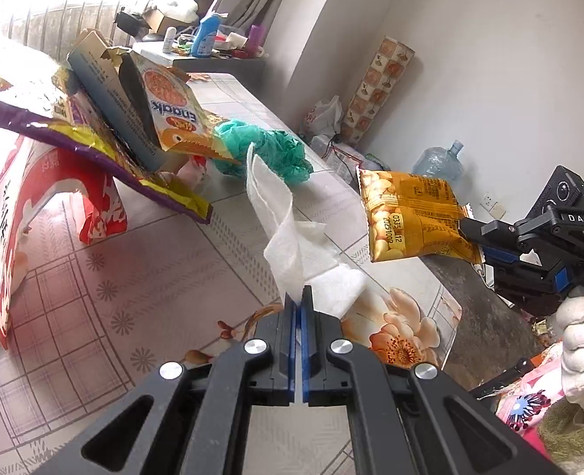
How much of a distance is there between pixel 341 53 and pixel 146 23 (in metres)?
1.201

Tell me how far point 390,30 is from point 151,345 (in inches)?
74.68

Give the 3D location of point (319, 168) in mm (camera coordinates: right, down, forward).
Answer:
(34, -87, 331)

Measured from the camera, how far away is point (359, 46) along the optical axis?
1302 millimetres

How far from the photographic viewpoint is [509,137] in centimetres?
109.3

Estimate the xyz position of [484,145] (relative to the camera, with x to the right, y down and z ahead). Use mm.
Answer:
(1121, -530, 1213)

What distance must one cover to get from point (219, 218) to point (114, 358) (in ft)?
0.438

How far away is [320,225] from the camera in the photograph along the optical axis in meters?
0.248

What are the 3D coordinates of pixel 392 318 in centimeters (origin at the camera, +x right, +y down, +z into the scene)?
(8.1, 6.6, 20.1)

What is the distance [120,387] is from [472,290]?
4.826ft

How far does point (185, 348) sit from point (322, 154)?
138.7 centimetres

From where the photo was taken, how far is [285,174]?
26.4 centimetres

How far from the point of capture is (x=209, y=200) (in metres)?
0.219

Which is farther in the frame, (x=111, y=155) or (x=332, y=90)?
(x=332, y=90)

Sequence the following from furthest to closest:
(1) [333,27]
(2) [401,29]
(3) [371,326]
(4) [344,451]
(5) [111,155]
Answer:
1. (2) [401,29]
2. (1) [333,27]
3. (3) [371,326]
4. (4) [344,451]
5. (5) [111,155]

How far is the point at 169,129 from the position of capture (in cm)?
12.8

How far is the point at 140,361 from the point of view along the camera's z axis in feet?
0.384

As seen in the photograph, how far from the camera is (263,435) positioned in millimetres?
114

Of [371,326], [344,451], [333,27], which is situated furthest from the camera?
[333,27]

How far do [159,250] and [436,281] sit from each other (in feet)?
0.874

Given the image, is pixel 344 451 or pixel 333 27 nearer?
pixel 344 451

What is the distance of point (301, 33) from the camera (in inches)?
41.69

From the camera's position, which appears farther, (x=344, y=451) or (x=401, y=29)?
(x=401, y=29)
